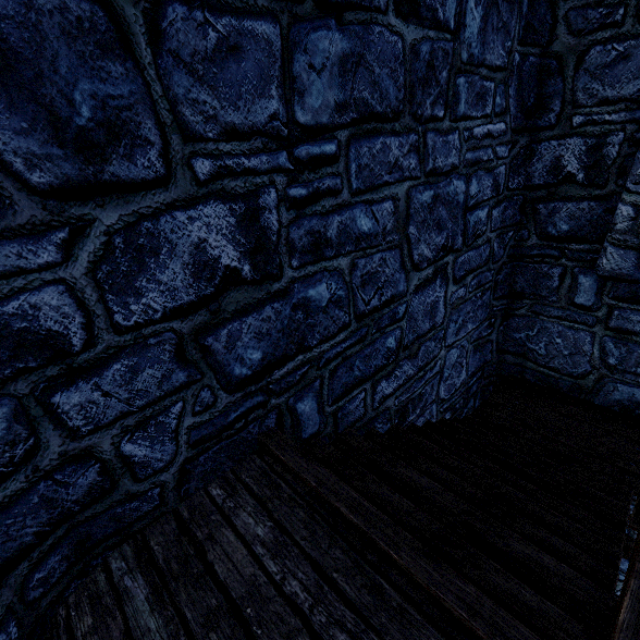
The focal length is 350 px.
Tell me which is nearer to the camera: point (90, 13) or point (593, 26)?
point (90, 13)

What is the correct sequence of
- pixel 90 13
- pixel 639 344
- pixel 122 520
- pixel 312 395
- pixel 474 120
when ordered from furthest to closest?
1. pixel 639 344
2. pixel 474 120
3. pixel 312 395
4. pixel 122 520
5. pixel 90 13

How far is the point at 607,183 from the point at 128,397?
5.24 m

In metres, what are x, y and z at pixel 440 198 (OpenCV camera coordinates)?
(1.18, -1.19, 3.47)

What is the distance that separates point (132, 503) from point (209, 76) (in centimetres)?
237

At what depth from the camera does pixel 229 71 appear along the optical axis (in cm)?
177

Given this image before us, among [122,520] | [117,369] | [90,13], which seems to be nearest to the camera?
[90,13]

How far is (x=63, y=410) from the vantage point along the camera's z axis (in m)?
1.64

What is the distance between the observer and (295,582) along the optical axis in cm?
161

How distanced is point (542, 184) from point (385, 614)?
4.90m

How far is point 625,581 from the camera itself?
1621 mm

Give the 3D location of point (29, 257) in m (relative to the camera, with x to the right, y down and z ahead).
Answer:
(-1.21, -0.26, 1.41)

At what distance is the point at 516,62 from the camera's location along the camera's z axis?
3812 mm

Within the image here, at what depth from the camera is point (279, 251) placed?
2282 mm

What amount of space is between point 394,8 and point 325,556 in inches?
135

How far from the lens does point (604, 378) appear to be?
483 centimetres

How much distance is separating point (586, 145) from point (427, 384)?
3.30m

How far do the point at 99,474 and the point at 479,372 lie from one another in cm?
524

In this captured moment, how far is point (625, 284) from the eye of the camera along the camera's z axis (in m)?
4.30

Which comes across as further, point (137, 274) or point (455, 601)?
point (137, 274)

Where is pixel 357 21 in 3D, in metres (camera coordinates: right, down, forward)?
(0.24, -1.92, 2.24)

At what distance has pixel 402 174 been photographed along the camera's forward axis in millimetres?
2960

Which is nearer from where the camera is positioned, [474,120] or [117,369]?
[117,369]
